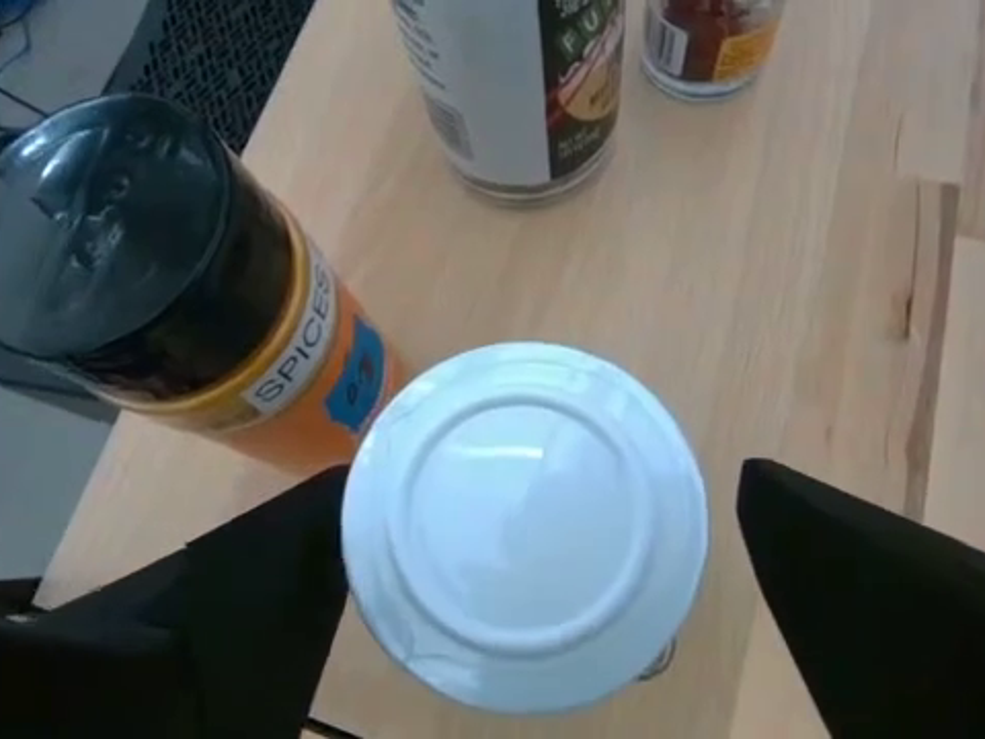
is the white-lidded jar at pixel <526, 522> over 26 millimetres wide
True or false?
true
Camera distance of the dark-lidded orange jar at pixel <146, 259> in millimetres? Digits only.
93
